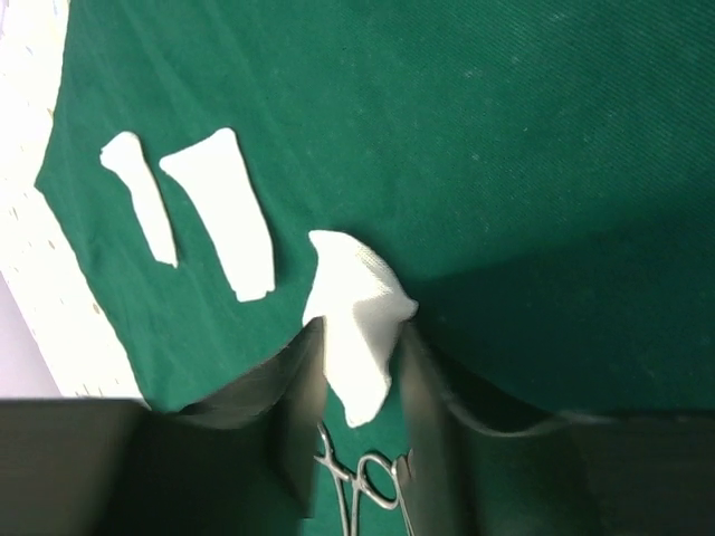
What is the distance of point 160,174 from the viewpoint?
0.723 feet

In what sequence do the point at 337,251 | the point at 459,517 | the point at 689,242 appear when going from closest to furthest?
the point at 459,517, the point at 689,242, the point at 337,251

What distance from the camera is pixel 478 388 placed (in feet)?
0.290

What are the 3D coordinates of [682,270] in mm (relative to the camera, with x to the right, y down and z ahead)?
(66, -1, 91)

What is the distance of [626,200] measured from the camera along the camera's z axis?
0.093 meters

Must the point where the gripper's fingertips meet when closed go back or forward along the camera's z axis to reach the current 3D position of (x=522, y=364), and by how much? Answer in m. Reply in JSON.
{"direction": "back", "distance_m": 0.025}

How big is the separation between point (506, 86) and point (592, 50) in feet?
0.062

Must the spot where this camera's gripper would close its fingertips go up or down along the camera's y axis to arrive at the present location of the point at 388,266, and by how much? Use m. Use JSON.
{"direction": "up", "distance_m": 0.021}

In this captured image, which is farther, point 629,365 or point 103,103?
point 103,103

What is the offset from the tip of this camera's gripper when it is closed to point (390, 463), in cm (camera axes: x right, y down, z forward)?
(1.1, 6.1, 3.3)

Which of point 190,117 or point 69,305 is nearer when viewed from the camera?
point 190,117

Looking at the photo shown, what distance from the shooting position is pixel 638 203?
0.302 ft

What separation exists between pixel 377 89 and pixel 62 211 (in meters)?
0.334

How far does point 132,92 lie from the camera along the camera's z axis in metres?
0.212

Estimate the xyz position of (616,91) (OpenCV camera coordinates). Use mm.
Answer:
(51, -37, 88)

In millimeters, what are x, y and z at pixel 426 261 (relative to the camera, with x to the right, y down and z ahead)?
(18, -4, 134)

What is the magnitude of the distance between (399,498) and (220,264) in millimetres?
134

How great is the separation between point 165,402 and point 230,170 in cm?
24.5

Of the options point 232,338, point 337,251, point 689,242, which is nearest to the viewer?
point 689,242

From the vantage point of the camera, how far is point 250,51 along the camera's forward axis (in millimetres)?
151

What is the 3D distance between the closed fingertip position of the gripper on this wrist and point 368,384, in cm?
2.4

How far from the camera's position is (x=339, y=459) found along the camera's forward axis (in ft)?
0.684

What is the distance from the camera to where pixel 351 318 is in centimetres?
14.9

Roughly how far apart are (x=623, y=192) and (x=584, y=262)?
0.018 meters

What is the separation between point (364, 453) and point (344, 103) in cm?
14.4

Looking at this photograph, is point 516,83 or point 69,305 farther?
point 69,305

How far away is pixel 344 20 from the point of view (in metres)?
0.122
